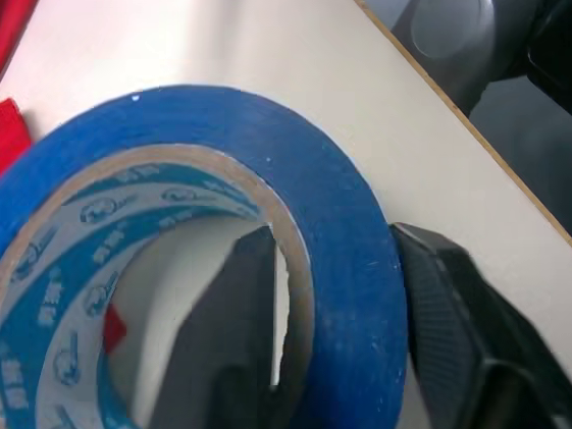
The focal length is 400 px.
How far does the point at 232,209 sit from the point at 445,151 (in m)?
0.07

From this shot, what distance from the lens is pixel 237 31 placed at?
0.18 metres

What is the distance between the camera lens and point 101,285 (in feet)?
0.42

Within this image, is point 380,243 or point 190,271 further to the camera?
point 190,271

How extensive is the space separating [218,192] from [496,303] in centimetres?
7.5

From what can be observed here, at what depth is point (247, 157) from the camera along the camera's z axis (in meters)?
0.09

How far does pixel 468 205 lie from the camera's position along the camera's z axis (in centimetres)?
12.4

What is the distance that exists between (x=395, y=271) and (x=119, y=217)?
8.1 cm

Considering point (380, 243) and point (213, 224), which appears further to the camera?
point (213, 224)

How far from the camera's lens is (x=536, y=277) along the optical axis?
0.11m

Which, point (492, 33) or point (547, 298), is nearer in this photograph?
point (547, 298)

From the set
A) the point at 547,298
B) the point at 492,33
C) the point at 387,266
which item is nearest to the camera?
the point at 387,266

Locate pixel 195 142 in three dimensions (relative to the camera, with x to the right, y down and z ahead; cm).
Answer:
(-2.2, -1.8, 9.7)

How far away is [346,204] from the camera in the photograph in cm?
8.5

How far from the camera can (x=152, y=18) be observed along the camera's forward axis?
194mm

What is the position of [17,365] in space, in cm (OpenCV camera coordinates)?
(-6.5, 3.7, 9.8)

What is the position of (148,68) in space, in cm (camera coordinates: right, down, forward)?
(-6.3, -6.7, 18.2)

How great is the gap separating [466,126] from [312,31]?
2.98 inches

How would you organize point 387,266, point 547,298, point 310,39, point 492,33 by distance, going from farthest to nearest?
point 492,33
point 310,39
point 547,298
point 387,266

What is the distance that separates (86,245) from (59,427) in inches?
1.84

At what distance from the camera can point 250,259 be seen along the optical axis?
79 mm

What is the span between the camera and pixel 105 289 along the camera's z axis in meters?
0.13

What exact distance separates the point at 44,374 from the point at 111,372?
28 mm
